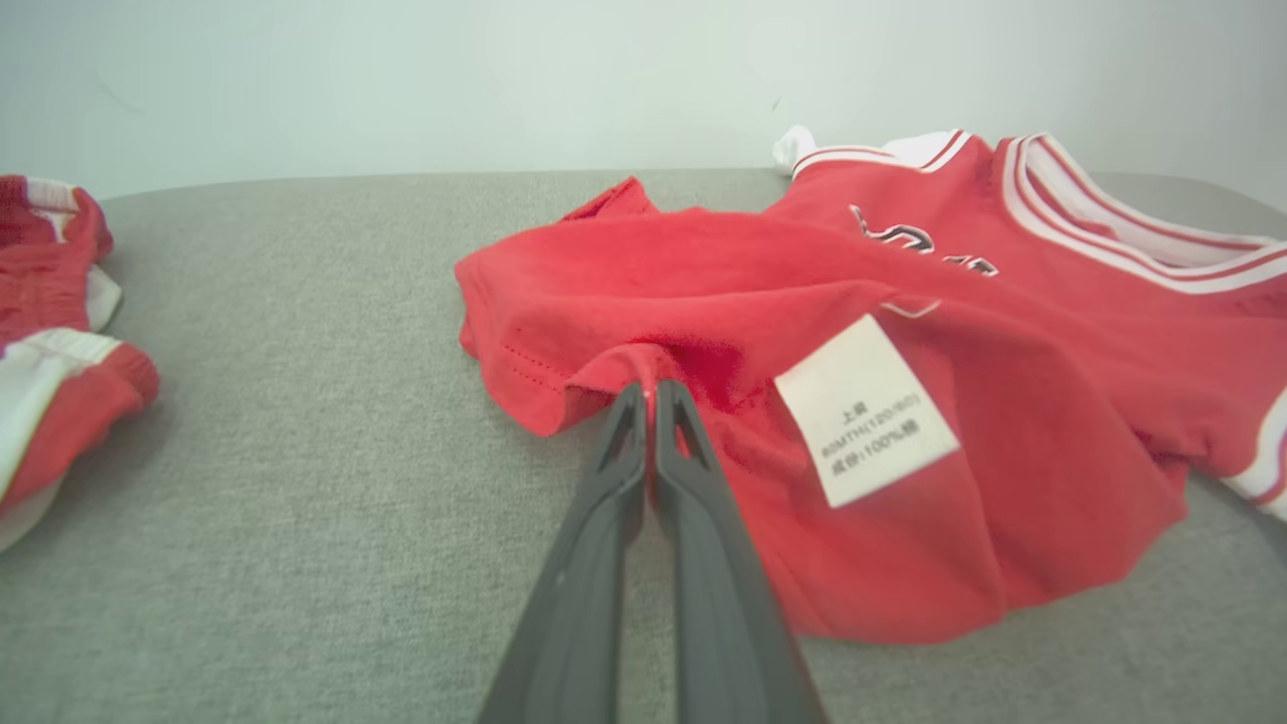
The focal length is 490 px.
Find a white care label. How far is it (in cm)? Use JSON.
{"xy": [866, 406], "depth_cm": 10.1}
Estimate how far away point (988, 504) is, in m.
0.12
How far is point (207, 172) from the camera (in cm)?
42.1
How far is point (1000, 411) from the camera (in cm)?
11.5
